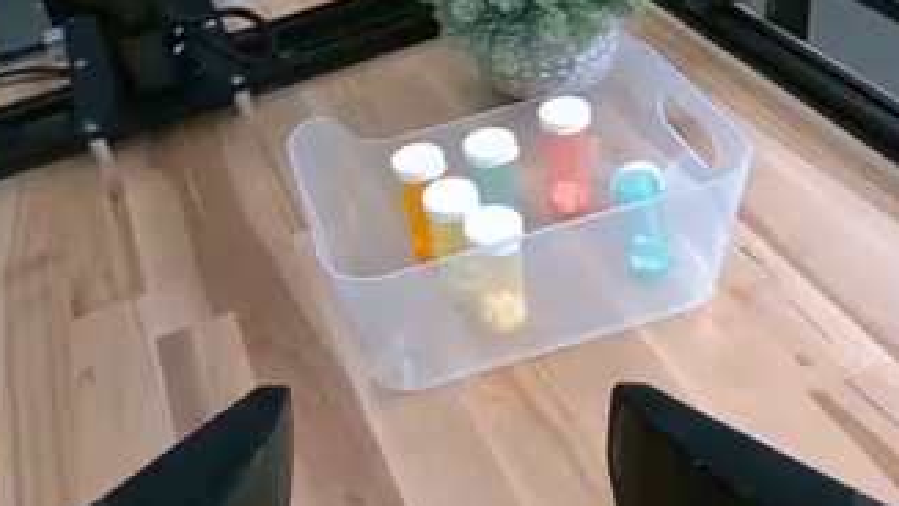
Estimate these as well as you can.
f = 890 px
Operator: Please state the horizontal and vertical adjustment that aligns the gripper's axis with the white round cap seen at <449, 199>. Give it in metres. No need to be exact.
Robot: Right by 0.02 m, down by 0.06 m.
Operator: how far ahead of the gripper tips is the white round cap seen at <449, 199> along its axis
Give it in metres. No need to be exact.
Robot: 0.31 m.
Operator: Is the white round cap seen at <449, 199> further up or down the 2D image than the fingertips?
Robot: Up.
